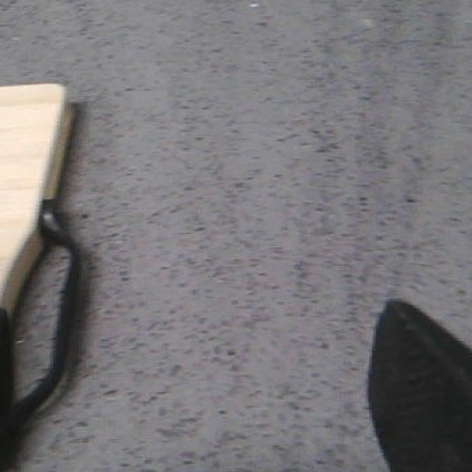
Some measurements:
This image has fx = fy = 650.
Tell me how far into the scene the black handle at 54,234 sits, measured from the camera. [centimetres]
28.2 cm.
